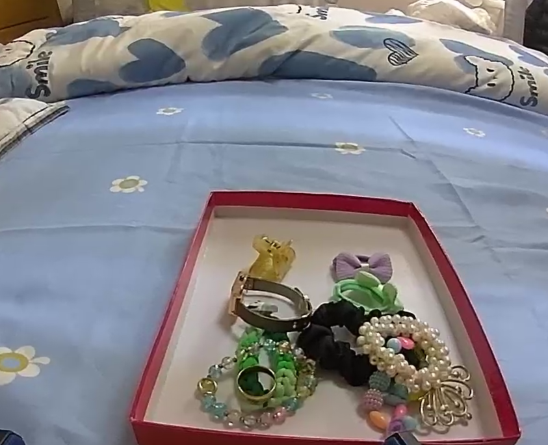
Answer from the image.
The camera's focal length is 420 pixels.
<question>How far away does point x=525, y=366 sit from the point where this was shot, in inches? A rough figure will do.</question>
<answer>The camera is 11 inches from point x=525, y=366.</answer>
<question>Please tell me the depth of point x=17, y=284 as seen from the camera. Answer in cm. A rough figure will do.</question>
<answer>I'd say 32 centimeters.</answer>
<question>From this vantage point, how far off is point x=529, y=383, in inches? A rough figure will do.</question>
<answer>That's 10 inches.</answer>
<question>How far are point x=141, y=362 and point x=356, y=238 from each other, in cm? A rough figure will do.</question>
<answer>Estimated: 24 centimeters.</answer>
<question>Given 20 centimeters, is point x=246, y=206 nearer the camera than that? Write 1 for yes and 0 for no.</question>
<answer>0</answer>
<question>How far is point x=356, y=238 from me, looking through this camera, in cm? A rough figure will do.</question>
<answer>Approximately 41 centimeters.</answer>
